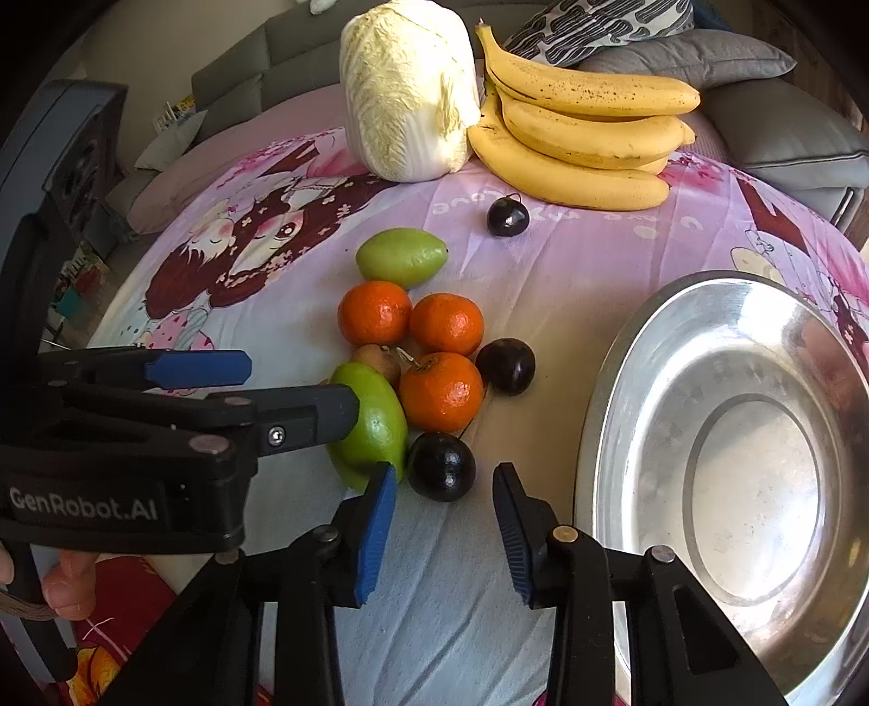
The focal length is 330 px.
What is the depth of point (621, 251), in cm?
18.2
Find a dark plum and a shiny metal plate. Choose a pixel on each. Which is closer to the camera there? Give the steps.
Dark plum: at (505, 361), depth ≈ 14.9 cm
Shiny metal plate: at (725, 435), depth ≈ 12.4 cm
Compare the depths: 12.4 < 14.9
Answer: shiny metal plate
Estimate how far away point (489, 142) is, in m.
0.207
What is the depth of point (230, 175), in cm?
40.2
